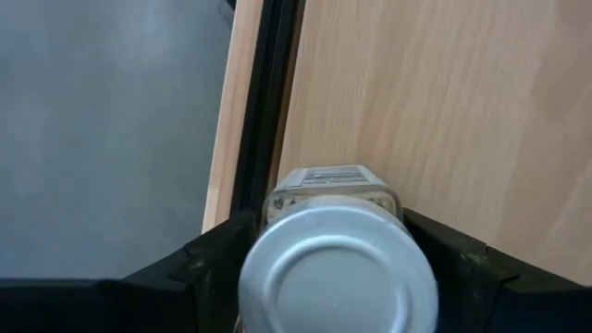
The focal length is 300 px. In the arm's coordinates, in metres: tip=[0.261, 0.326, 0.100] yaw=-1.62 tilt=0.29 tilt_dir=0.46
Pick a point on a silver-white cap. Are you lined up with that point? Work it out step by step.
Silver-white cap: at (338, 268)
Where the gripper would land: (325, 221)
Error right in the image ≈ 0.005 m
Error up in the image ≈ 0.002 m
Image right, in the arm's axes = (cos(yaw), sin(yaw)) = (cos(-1.62), sin(-1.62)) = (-0.049, -0.999)
Image up, in the arm's axes = (-sin(yaw), cos(yaw)) = (0.999, -0.049)
Move = error right * image right + error up * image up = 0.005 * (-0.049, -0.999) + 0.002 * (0.999, -0.049) = (0.002, -0.005) m
New position = tip + move = (0.261, 0.326) + (0.002, -0.005) = (0.263, 0.321) m
Length of the move = sqrt(0.002^2 + (-0.005)^2) = 0.005 m
Lined up (within 0.02 m)? 0.005 < 0.02, so yes
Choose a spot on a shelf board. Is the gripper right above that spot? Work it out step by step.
Shelf board: at (444, 92)
Where the gripper would land: (325, 221)
Error right in the image ≈ 0.058 m
Error up in the image ≈ 0.055 m
Image right, in the arm's axes = (cos(yaw), sin(yaw)) = (cos(-1.62), sin(-1.62)) = (-0.049, -0.999)
Image up, in the arm's axes = (-sin(yaw), cos(yaw)) = (0.999, -0.049)
Move = error right * image right + error up * image up = 0.058 * (-0.049, -0.999) + 0.055 * (0.999, -0.049) = (0.052, -0.061) m
New position = tip + move = (0.261, 0.326) + (0.052, -0.061) = (0.313, 0.265) m
Length of the move = sqrt(0.052^2 + (-0.061)^2) = 0.080 m
Lined up (within 0.02 m)? 0.080 >= 0.02, so no
